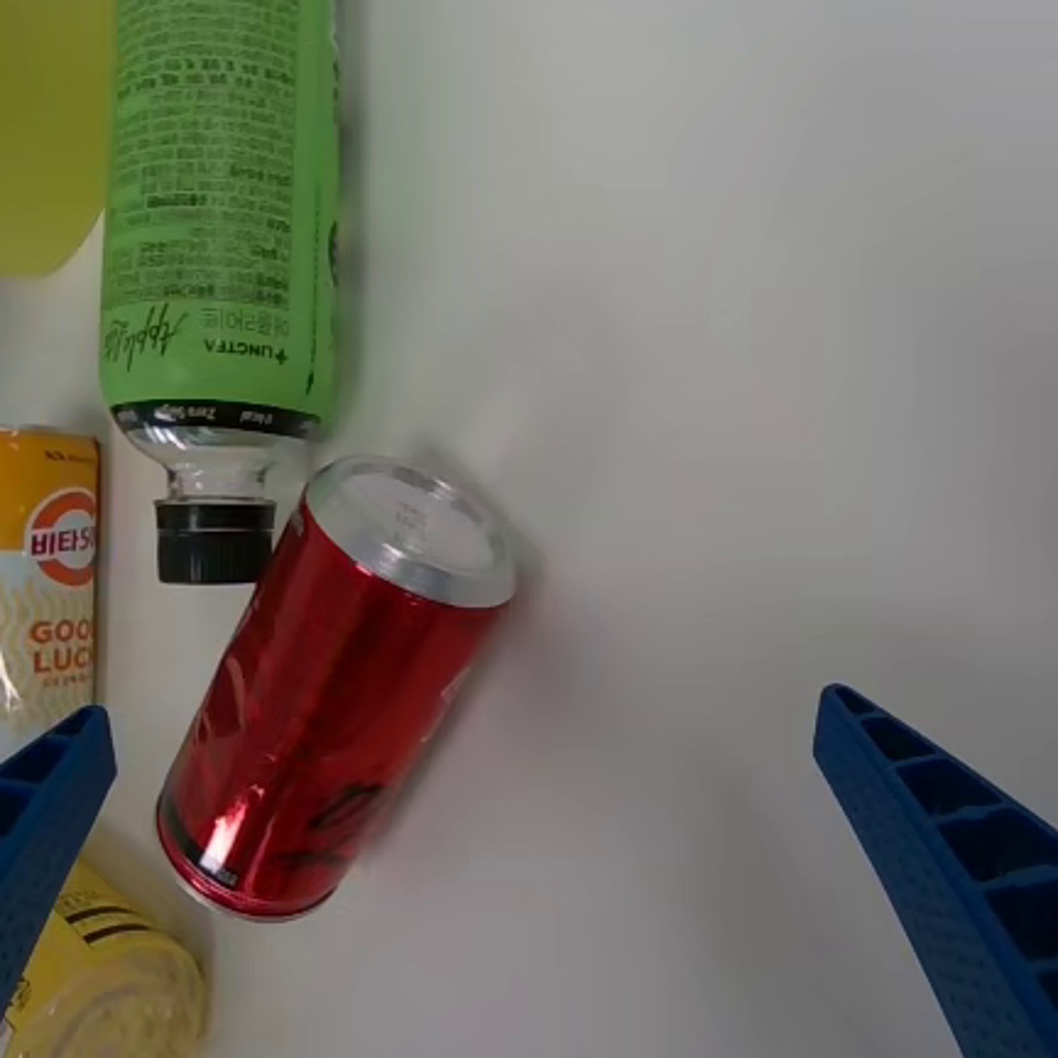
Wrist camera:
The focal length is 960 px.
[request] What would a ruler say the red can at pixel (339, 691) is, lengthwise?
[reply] 109 mm
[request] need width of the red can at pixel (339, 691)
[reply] 50 mm
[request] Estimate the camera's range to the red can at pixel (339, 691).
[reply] 198 mm
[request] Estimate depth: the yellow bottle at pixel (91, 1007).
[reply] 271 mm
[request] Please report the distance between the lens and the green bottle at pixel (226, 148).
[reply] 242 mm
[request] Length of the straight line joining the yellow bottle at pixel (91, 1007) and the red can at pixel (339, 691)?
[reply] 155 mm
